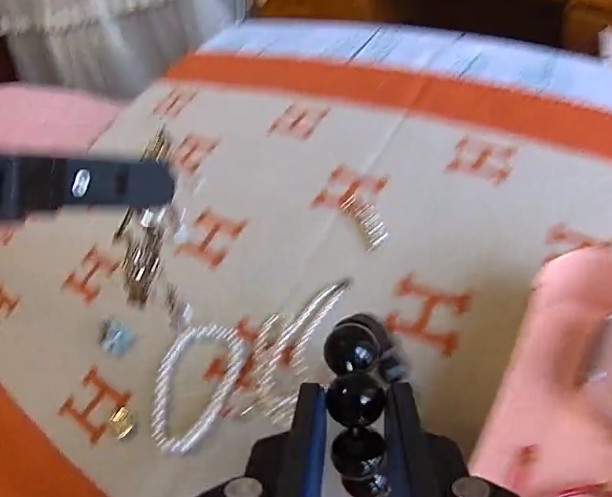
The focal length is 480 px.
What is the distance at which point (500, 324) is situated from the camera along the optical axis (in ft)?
0.857

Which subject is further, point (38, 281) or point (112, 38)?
point (112, 38)

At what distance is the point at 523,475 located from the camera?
0.199 m

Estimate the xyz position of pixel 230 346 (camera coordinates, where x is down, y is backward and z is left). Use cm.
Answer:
(6.0, -29.1, 4.7)

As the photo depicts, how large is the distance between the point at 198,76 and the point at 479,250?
413 mm

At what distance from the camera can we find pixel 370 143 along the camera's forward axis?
15.50 inches

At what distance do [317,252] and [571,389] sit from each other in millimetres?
185

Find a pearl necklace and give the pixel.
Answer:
(196,399)

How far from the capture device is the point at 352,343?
13.2 centimetres

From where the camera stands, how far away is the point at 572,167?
0.329 metres

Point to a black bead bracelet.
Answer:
[357, 403]

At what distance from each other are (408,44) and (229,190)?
28.0 centimetres

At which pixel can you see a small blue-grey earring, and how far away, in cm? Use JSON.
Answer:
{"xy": [117, 340], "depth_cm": 31.2}

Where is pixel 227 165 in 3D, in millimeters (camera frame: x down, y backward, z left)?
(-73, -418, 70)

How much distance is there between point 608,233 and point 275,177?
10.22 inches

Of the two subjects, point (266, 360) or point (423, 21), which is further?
point (423, 21)

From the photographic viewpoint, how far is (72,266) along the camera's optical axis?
382mm

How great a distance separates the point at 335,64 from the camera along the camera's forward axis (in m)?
0.498

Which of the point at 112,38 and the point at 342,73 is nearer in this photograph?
the point at 342,73

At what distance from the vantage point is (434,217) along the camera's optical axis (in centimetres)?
32.6
